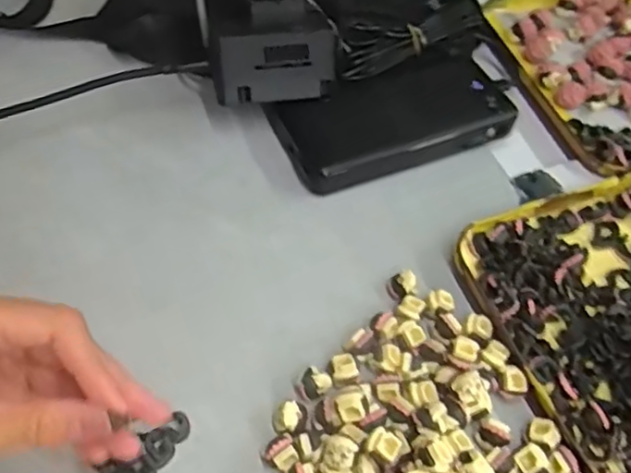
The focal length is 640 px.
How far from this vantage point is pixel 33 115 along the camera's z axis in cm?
42.7

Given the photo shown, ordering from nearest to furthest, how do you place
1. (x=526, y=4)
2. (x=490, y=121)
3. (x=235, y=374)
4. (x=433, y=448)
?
(x=433, y=448), (x=235, y=374), (x=490, y=121), (x=526, y=4)

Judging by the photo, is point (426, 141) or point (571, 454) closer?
point (571, 454)

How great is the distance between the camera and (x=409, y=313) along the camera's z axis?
13.77 inches

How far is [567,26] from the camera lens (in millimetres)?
534

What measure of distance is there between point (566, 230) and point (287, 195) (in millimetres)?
179

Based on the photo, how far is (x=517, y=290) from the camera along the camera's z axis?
1.175ft

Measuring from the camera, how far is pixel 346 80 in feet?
1.434

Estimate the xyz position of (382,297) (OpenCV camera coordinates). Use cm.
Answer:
(3.8, 3.5, 36.4)

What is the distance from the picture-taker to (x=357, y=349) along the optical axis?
336 mm

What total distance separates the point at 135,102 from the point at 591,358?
333 mm

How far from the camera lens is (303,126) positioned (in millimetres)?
417

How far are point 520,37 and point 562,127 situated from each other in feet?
0.317

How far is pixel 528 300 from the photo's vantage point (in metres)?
0.354

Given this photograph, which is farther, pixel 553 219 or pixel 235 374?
pixel 553 219

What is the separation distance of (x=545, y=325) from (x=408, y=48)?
22.3 centimetres

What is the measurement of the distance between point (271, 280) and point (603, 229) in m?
0.213

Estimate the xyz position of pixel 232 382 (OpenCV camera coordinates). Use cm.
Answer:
(-4.3, 7.6, 33.2)

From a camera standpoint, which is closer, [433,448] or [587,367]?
[433,448]

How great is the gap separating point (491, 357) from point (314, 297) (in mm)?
103

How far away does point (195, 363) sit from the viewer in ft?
1.125

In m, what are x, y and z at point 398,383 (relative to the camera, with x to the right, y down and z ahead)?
(0.042, 0.075, 0.322)

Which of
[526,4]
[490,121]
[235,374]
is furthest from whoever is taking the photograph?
[526,4]
